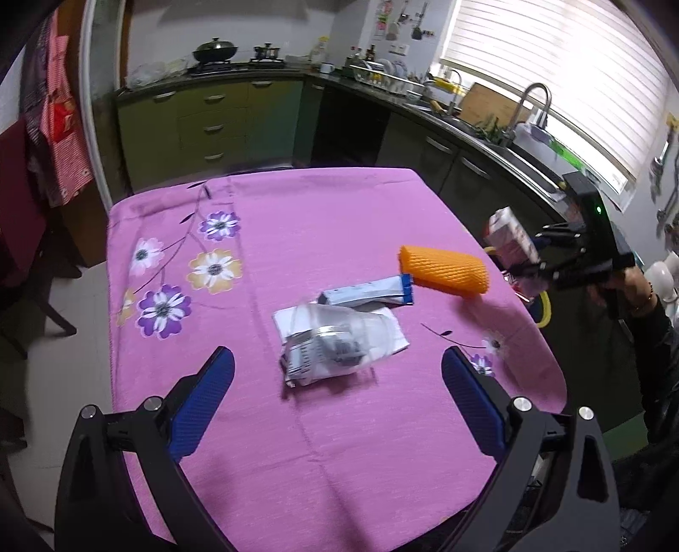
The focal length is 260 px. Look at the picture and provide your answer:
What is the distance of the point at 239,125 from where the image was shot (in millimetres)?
1472

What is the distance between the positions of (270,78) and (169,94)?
67.2cm

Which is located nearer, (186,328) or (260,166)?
(186,328)

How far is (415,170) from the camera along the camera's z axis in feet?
3.459

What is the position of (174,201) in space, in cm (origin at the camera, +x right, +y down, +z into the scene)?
(-26.8, -12.6, 35.8)

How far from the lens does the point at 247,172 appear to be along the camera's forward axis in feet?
5.944

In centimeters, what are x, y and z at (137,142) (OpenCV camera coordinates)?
(-126.0, -85.9, 111.9)

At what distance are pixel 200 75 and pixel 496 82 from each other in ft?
5.877

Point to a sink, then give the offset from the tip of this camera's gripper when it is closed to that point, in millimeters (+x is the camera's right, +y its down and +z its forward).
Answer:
(527, 167), offset (890, -550, 773)

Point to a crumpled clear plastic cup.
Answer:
[335, 340]

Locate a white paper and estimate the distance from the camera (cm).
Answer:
(395, 331), 29.5 cm

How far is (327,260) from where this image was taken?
35.3 cm

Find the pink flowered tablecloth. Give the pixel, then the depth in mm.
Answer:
[297, 424], 213 mm

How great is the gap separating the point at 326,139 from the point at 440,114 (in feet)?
2.411

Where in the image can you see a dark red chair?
[21,212]

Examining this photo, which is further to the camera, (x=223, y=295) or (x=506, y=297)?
(x=506, y=297)

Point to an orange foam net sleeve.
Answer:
[443,272]

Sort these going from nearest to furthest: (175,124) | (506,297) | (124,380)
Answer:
1. (124,380)
2. (506,297)
3. (175,124)

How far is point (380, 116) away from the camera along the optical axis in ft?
3.573

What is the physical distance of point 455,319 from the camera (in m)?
0.331

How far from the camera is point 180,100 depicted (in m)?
1.102

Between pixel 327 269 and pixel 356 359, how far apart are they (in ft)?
0.486

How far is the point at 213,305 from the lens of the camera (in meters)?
0.274
